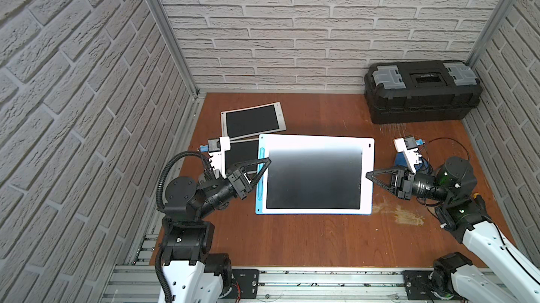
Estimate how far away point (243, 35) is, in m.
1.055
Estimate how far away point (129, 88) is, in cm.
82.4
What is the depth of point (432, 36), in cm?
105.9
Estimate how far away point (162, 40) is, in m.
1.011
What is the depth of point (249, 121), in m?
1.128
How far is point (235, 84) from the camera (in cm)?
123.9
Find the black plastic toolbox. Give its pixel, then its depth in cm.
(426, 91), 100.1 cm
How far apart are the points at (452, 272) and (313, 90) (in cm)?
85.4
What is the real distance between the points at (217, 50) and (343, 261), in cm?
89.9
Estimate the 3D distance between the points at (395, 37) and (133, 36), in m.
0.912
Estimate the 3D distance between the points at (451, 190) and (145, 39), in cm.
100.4
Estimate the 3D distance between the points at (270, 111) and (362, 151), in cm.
59.8
